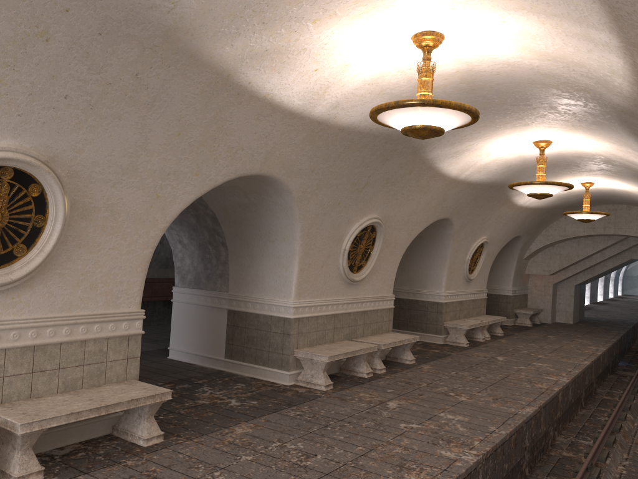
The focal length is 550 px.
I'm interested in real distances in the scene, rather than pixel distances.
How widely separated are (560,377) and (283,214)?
5.92m

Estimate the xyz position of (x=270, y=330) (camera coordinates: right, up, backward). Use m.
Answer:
(-0.74, -1.37, -8.33)

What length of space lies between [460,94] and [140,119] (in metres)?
3.86

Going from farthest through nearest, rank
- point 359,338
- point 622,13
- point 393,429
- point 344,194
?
1. point 359,338
2. point 344,194
3. point 393,429
4. point 622,13

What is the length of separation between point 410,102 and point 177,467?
374 cm

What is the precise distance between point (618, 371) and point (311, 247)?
40.4 ft

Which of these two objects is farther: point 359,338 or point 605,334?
point 605,334

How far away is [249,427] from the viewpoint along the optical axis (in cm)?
603

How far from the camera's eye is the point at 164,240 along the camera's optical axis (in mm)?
16254

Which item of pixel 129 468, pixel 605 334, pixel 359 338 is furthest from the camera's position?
pixel 605 334

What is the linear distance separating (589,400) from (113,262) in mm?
11426

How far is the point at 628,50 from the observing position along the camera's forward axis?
3896mm

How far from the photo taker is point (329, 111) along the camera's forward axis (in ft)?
20.9

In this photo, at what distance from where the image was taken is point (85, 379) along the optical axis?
5.34 metres

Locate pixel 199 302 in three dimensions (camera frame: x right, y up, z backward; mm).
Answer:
(-1995, -1052, -9188)

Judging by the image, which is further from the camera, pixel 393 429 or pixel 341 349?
pixel 341 349

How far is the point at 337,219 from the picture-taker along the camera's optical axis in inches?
334

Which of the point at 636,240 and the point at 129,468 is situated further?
the point at 636,240

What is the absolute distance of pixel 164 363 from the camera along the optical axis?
9.02 meters

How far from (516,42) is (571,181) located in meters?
8.98

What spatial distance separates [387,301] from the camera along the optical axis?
418 inches

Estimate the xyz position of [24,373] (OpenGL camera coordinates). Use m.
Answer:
(-2.59, -1.18, -4.85)

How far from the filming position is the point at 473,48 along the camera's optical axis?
535 centimetres
